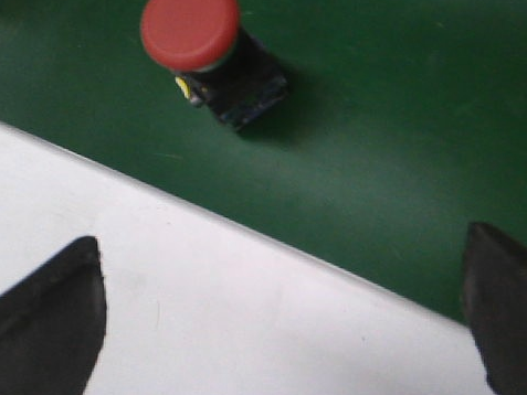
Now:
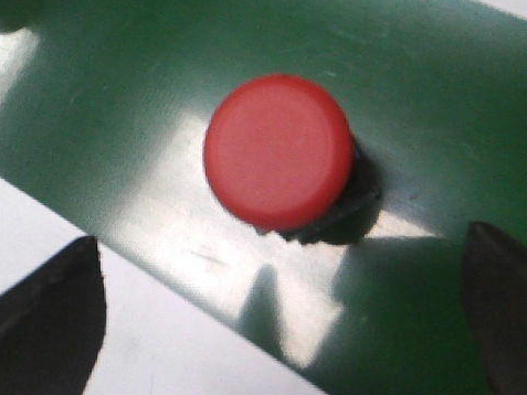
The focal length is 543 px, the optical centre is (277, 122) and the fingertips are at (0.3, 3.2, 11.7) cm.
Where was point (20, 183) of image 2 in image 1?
[17, 124]
